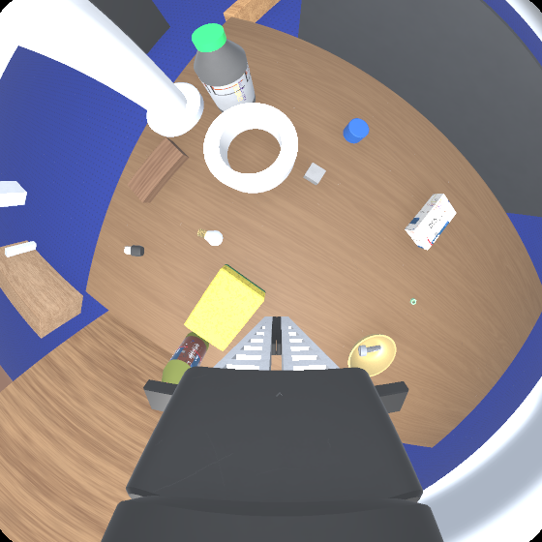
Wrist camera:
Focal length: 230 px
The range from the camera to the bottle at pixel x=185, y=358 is 30 cm.
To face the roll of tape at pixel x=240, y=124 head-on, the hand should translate 5 cm left and 18 cm up.
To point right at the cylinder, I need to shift 10 cm right and 18 cm up.
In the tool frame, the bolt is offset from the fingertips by 15 cm right, 15 cm down and 18 cm forward.
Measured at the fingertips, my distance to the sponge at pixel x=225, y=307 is 20 cm.
